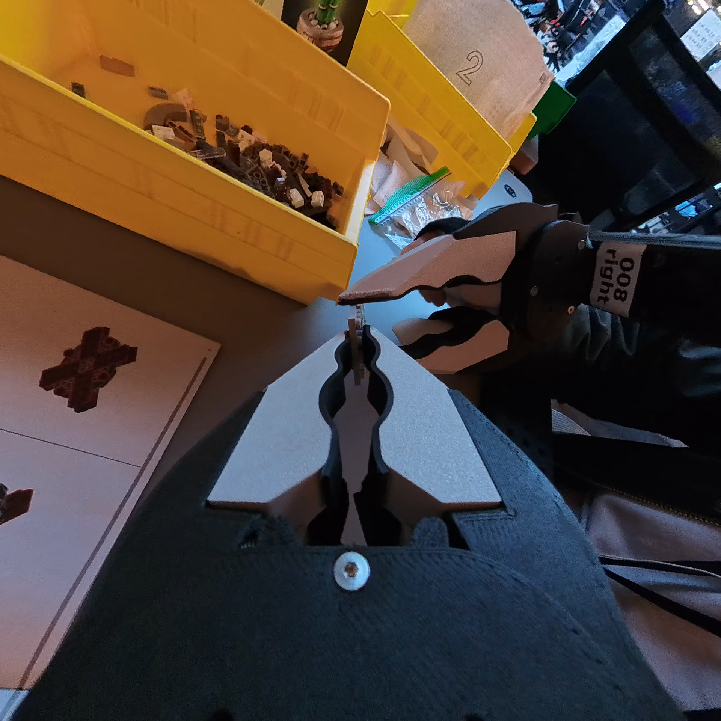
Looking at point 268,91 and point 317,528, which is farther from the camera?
point 268,91

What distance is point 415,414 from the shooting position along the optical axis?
0.283 feet

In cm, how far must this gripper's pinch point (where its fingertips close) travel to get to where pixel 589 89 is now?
108.4

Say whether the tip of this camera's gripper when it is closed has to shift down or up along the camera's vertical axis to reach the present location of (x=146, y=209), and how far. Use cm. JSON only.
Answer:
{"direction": "up", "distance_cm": 9.2}

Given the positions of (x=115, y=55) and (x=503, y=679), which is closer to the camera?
(x=503, y=679)

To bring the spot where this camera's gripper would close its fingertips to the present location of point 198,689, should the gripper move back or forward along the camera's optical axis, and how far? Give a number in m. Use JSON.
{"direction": "back", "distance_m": 0.114}

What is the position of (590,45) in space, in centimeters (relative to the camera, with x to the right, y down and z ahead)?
(272.2, -372.6, 358.0)

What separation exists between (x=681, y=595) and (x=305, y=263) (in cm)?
41.1

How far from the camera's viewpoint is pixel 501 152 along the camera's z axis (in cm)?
42.1

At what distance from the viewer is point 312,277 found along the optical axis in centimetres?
24.4

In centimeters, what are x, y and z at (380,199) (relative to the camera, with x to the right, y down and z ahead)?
(2.6, -20.8, 39.1)

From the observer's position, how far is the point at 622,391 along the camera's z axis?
0.35m

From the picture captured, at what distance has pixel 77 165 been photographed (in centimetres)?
18.9

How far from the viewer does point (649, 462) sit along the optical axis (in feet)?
1.07

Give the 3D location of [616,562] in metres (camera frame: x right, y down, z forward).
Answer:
(0.247, 0.196, 0.293)

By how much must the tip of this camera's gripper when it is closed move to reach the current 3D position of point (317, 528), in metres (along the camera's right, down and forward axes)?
(-0.031, 0.135, 0.064)

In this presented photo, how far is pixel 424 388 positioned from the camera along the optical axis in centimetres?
9.7

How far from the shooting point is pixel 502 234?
16.0 centimetres

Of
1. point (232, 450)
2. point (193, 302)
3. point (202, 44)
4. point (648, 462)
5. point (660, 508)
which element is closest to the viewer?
point (232, 450)

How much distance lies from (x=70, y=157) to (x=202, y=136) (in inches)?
6.05

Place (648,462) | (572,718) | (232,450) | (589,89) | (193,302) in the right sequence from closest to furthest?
(572,718) → (232,450) → (193,302) → (648,462) → (589,89)

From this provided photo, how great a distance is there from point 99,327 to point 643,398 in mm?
510

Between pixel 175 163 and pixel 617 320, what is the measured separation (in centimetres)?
44.0

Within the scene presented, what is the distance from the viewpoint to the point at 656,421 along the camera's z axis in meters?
0.34

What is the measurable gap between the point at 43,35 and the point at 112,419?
31.2 cm

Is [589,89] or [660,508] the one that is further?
[589,89]

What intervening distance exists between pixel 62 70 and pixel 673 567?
68.2 cm
